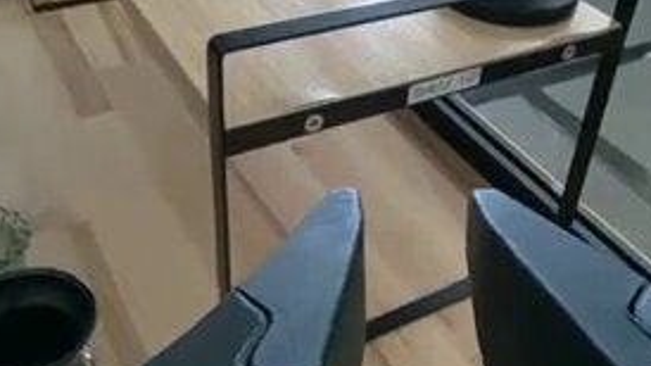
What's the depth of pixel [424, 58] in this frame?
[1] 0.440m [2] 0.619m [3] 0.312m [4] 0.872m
[3] 0.312m
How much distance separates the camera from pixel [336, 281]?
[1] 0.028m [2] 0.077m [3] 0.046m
[2] 0.077m
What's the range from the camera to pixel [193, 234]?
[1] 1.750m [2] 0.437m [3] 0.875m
[2] 0.437m
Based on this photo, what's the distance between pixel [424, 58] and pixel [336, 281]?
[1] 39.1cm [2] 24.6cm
[2] 24.6cm
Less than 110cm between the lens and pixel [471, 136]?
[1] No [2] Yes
[2] Yes
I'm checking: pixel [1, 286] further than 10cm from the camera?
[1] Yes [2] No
[1] Yes
